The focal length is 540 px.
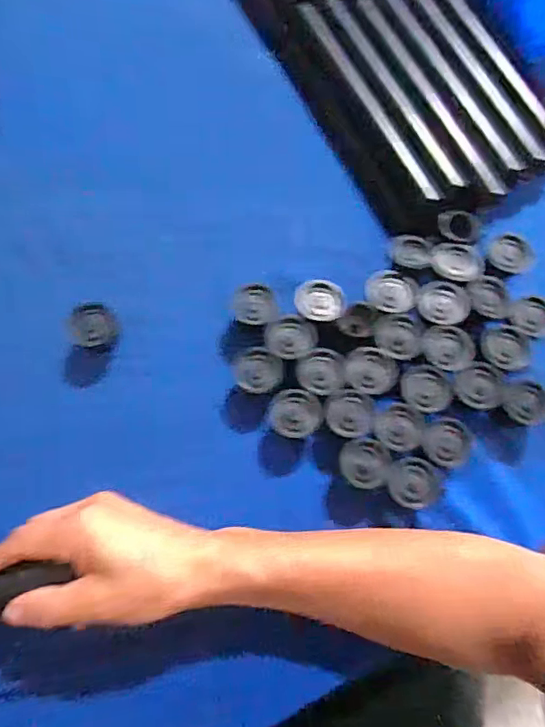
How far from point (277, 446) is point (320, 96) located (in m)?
0.310

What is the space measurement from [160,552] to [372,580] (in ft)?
0.438

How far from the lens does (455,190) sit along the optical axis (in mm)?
437

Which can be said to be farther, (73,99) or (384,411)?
(73,99)

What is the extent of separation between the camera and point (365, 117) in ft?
1.508

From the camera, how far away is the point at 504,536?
405 millimetres

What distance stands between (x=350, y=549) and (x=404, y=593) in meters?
0.041

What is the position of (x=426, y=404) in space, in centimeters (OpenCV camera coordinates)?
(11.3, 3.1, 40.1)

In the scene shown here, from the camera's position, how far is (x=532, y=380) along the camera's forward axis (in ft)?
1.311

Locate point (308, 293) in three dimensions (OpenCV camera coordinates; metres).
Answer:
(0.028, -0.054, 0.422)

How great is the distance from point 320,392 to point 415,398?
7.1 cm

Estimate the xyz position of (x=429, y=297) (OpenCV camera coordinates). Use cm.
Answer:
(12.2, -5.1, 42.1)

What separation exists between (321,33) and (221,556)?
439mm

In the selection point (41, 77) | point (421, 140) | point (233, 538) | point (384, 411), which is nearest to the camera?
point (233, 538)

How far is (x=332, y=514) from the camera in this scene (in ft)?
1.340

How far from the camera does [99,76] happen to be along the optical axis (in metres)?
0.524

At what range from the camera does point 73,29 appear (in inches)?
21.14

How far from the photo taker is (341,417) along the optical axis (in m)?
0.399

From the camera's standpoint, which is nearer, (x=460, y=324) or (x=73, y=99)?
(x=460, y=324)

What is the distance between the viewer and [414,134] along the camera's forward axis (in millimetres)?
449

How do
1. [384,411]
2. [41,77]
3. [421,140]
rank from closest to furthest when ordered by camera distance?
[384,411] → [421,140] → [41,77]

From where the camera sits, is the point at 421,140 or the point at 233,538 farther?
the point at 421,140

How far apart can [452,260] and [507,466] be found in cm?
16.6
